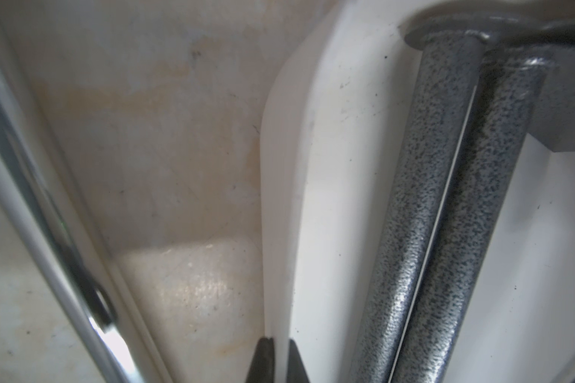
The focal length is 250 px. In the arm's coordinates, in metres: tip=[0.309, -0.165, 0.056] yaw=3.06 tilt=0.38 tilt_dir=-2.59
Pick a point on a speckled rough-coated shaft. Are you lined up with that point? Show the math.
Speckled rough-coated shaft: at (512, 78)
Spot straight below the gripper: (240, 277)
Offset right in the image ≈ 0.088 m
Offset up in the image ≈ 0.088 m
Image right, in the arm's axes = (cos(yaw), sin(yaw)) = (cos(3.06), sin(3.06)) = (-0.997, 0.082)
Image up, in the arm's axes = (-sin(yaw), cos(yaw)) = (-0.082, -0.997)
Move = offset right × image right + offset up × image up = 0.088 × (-0.997, 0.082) + 0.088 × (-0.082, -0.997) = (-0.095, -0.081) m
Goal = tip + move = (0.309, -0.165) + (-0.095, -0.081) = (0.214, -0.246) m
Distance to move = √((-0.095)² + (-0.081)²) = 0.125 m
Lined up (within 0.02 m)? 0.125 ≥ 0.02, so no
